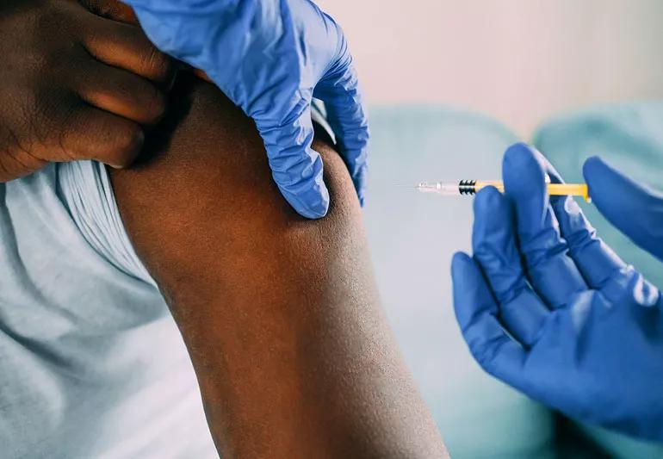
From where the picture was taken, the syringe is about 41 cm away.
